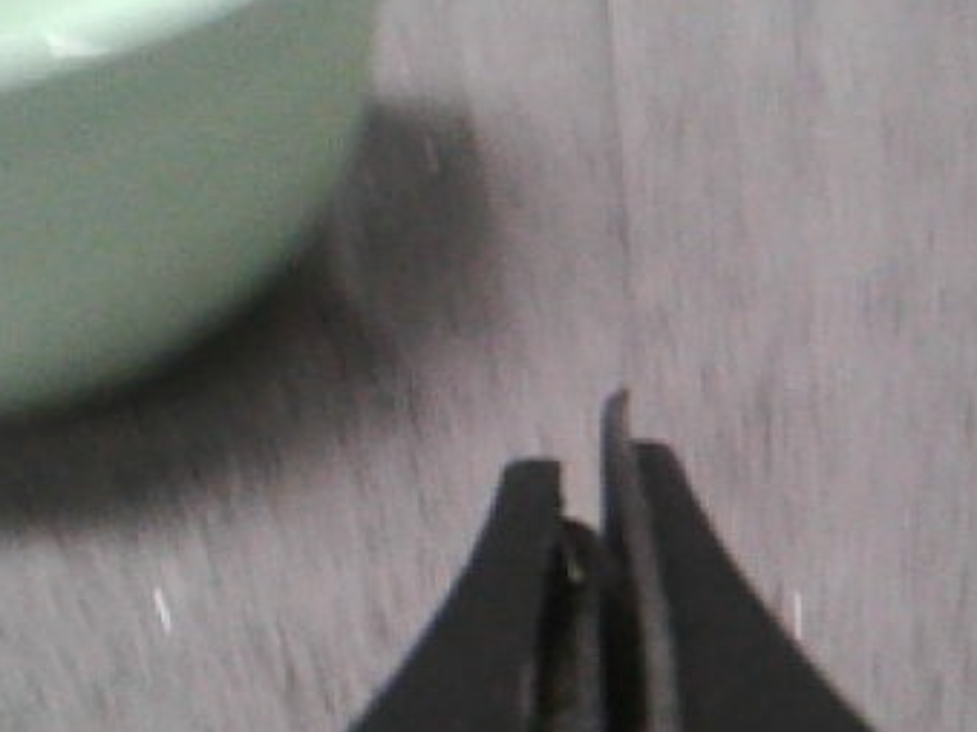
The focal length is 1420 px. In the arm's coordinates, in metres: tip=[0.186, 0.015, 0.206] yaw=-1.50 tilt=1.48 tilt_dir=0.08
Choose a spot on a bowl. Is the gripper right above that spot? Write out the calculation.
Bowl: pixel (15, 64)
Spot straight below the gripper: below the image
Gap right in the image ≈ -0.094 m
Gap up in the image ≈ 0.125 m
Image right, in the arm's axes = (cos(yaw), sin(yaw)) = (cos(-1.50), sin(-1.50)) = (0.071, -0.997)
Image up, in the arm's axes = (-sin(yaw), cos(yaw)) = (0.997, 0.071)
Move = gap right × image right + gap up × image up = -0.094 × (0.071, -0.997) + 0.125 × (0.997, 0.071) = (0.118, 0.103) m
Goal = tip + move = (0.186, 0.015) + (0.118, 0.103) = (0.304, 0.118) m
Length of the move = √(0.118² + 0.103²) = 0.157 m
Lined up (within 0.02 m)? 0.157 ≥ 0.02, so no
